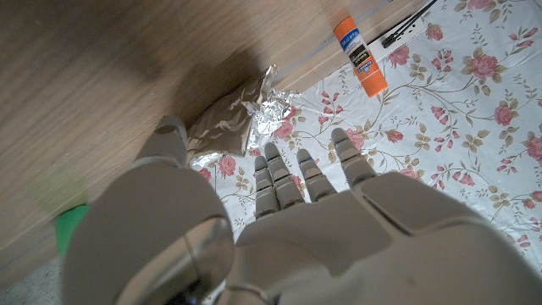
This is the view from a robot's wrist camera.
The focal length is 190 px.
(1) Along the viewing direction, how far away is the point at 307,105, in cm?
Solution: 56.1 centimeters
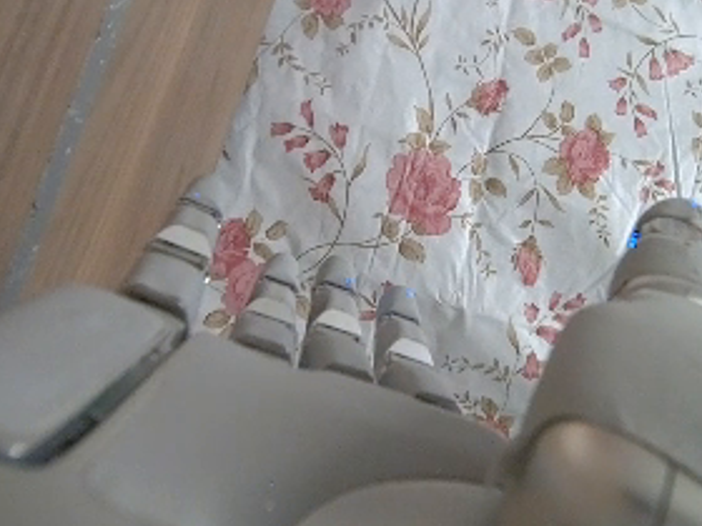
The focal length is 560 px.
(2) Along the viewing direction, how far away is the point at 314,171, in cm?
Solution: 56.5 centimeters
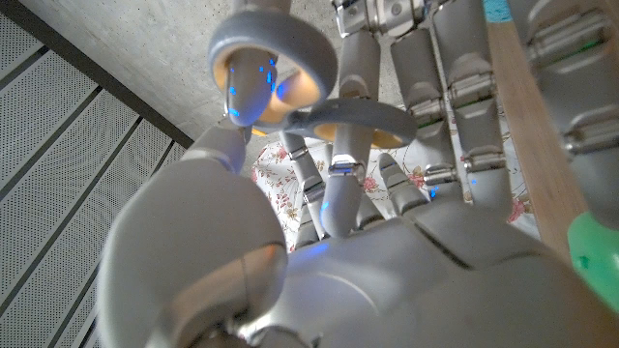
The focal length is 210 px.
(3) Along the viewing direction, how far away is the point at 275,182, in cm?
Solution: 87.5 centimeters
